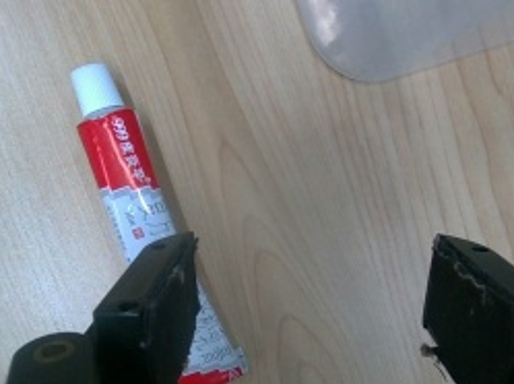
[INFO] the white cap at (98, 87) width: 0.5 inches
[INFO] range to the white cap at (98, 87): 6.1 inches
